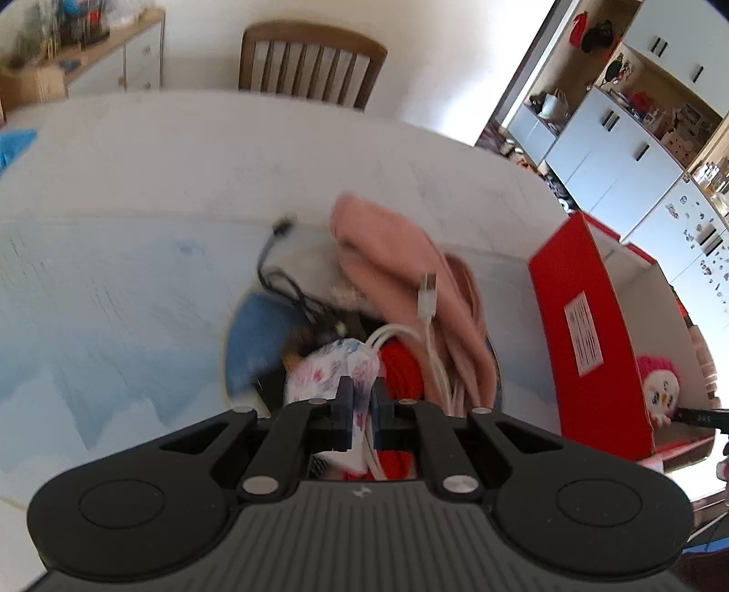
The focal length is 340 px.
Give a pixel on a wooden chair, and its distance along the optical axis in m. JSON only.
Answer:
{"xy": [310, 64], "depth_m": 0.922}

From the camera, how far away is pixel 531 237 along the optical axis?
1.545 feet

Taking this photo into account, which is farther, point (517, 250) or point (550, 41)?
point (550, 41)

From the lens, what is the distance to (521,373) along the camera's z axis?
0.32 metres

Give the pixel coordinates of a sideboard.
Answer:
[91,55]

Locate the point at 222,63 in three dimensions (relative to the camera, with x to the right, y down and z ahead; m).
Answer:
(-0.495, -0.836, 0.905)

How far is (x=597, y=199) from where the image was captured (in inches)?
73.82

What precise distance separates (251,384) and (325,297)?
104mm

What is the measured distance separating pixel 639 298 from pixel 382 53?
38.72 inches

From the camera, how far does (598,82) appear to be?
168.7 cm

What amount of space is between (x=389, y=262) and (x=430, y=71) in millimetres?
1164

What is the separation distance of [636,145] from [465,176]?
2.02 m

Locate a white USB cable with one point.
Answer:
(426,296)

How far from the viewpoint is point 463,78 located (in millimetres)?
1068

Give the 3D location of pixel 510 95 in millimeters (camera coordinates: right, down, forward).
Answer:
(1365, -1931, 2551)

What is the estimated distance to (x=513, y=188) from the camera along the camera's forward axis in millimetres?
543

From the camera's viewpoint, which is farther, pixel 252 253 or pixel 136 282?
pixel 252 253

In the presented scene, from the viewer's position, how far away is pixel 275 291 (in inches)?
11.18

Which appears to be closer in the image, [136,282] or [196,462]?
[196,462]

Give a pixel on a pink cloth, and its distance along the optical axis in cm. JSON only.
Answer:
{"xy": [387, 242], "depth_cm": 27.1}

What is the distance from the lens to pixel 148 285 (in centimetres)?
25.5

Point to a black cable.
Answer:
(283, 283)
